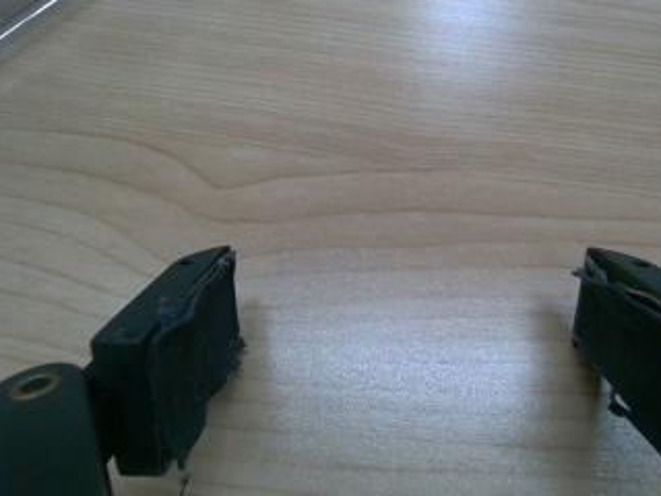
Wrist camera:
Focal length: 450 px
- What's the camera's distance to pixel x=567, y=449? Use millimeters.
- Its depth is about 98 millimeters.
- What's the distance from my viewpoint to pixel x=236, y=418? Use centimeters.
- The camera is 10.7 centimeters from pixel x=236, y=418.
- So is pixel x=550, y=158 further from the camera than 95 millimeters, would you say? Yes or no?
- yes
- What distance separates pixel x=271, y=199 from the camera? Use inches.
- Looks like 5.3 inches.
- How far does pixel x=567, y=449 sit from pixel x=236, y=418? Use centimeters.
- Somewhere around 7.7 centimeters.
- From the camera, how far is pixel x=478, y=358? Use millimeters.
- About 109 millimeters from the camera.
